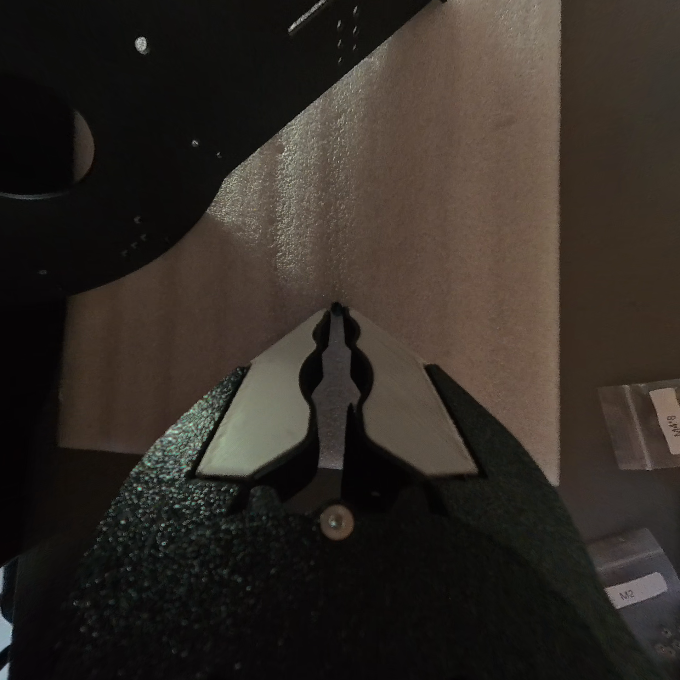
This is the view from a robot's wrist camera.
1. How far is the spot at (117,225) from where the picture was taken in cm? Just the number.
13.5
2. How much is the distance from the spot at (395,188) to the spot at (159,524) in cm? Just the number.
16.9
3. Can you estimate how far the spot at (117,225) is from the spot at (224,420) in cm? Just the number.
12.2
